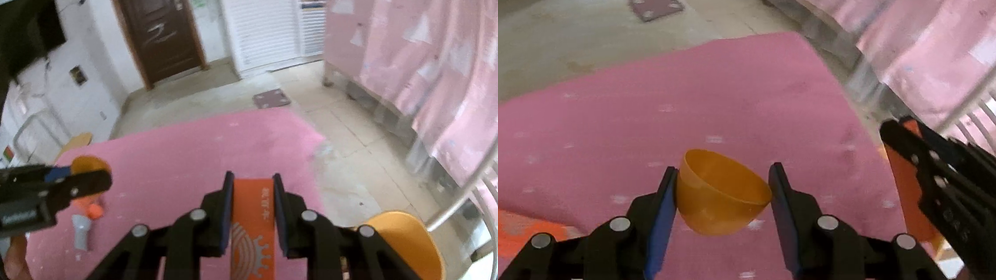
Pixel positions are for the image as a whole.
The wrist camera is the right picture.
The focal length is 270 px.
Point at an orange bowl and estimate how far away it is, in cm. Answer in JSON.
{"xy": [722, 198], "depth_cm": 9.4}
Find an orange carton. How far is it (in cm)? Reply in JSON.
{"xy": [511, 229], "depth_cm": 13.8}
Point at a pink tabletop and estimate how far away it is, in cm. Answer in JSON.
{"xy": [589, 132], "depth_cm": 21.3}
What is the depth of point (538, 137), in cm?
20.0
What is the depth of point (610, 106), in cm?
23.1
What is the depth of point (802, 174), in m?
0.222
